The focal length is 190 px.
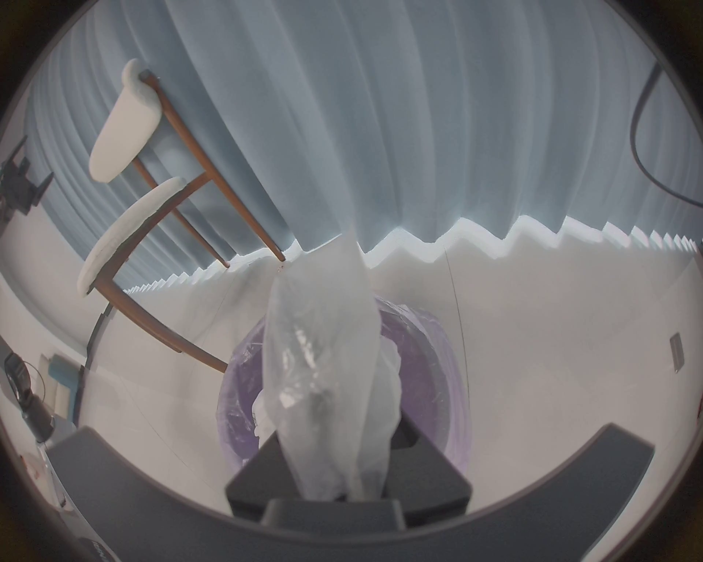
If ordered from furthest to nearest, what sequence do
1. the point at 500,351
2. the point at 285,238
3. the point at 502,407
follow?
1. the point at 285,238
2. the point at 500,351
3. the point at 502,407

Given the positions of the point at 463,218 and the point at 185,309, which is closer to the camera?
the point at 463,218

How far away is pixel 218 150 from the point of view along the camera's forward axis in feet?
1.245

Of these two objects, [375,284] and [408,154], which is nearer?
[408,154]

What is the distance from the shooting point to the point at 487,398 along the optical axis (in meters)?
0.263

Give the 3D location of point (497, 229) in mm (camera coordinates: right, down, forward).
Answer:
(387, -137, 410)

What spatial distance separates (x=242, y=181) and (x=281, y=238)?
0.779ft

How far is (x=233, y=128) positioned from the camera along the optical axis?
0.312 meters

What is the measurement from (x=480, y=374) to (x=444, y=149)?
449mm

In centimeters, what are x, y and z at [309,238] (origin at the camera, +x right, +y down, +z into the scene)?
(-13.5, -14.1, 60.3)

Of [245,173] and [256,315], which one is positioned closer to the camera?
[245,173]

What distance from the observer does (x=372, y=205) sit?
461 mm

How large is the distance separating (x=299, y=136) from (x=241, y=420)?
21.86 inches

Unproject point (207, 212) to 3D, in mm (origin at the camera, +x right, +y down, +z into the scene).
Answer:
(-534, -255, 579)

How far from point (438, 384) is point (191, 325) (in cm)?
91.8

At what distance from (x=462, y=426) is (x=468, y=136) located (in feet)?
1.956

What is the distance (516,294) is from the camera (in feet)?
1.164

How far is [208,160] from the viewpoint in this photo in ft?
1.244

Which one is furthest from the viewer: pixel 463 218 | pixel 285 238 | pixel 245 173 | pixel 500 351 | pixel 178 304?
pixel 178 304

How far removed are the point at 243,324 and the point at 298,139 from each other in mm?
562

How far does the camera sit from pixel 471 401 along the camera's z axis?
271mm

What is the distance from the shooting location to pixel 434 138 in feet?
0.919

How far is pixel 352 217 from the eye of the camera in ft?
1.520
